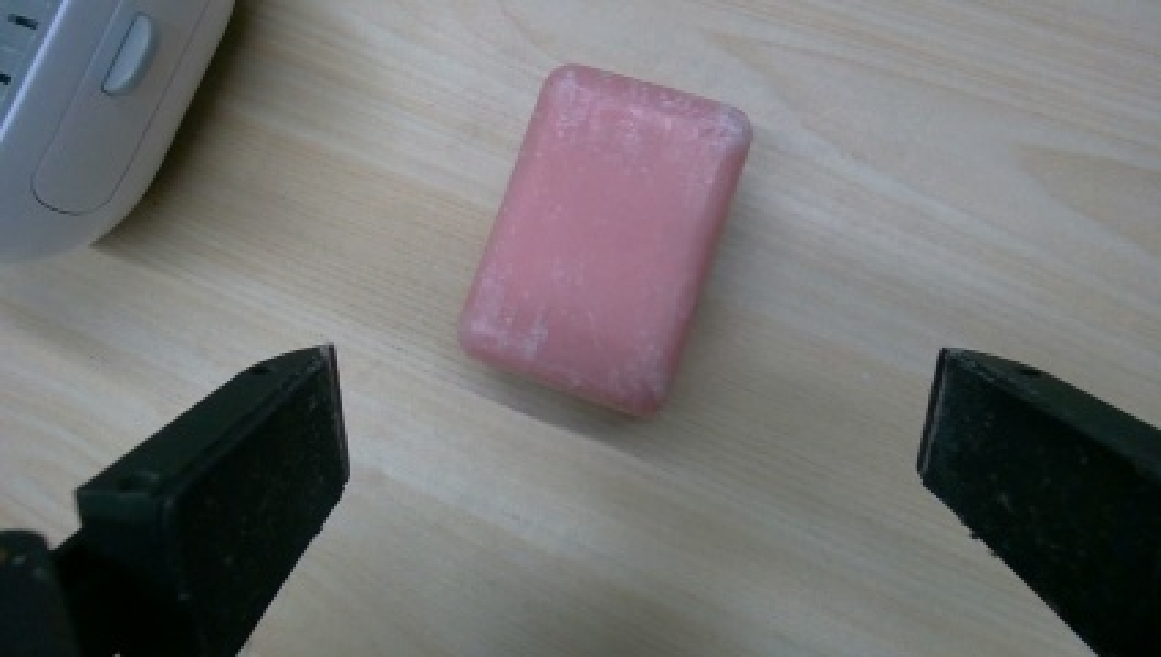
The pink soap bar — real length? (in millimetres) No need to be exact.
approximately 76 millimeters
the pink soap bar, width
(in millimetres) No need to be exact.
approximately 51 millimeters
